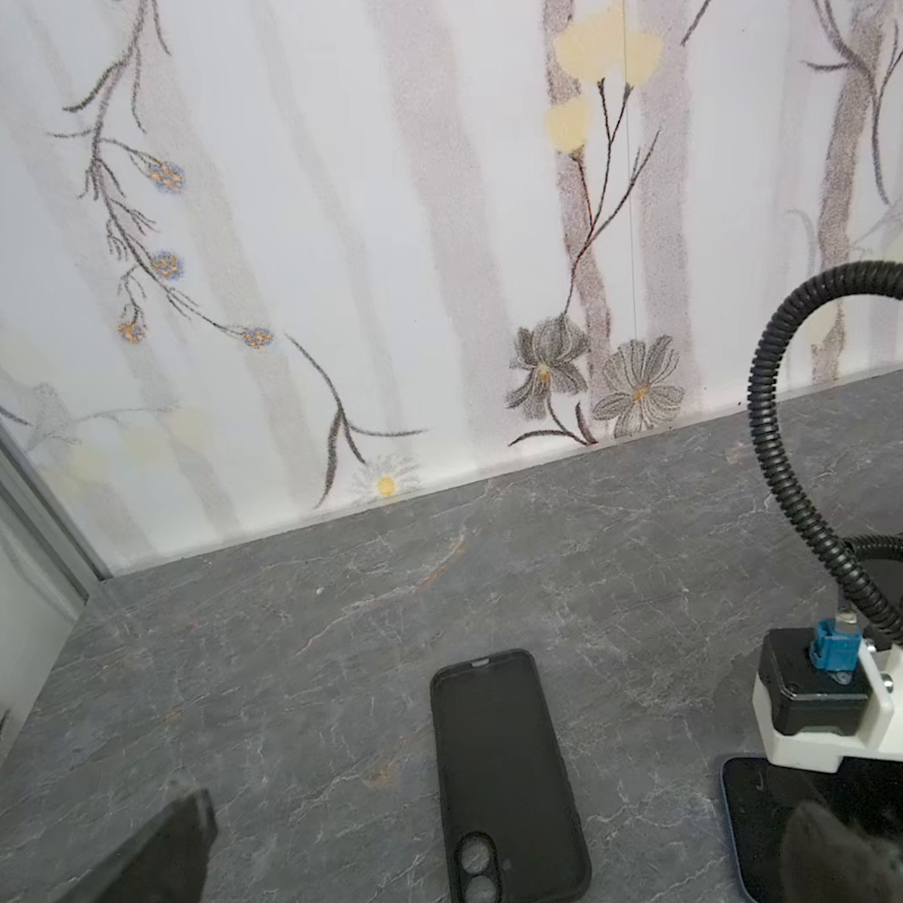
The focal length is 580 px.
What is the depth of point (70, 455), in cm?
53.6
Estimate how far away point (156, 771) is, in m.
0.392
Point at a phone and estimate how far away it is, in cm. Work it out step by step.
Location: (516, 851)
Opposite edges: (440, 802), (565, 769)
Span in the image = sqrt((565 - 440)^2 + (802 - 769)^2) = 129 px
Real span: about 7.6 cm
Depth = focal length * real span / span in the image = 580 * 7.6 / 129 = 34.2 cm
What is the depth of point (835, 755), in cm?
22.1
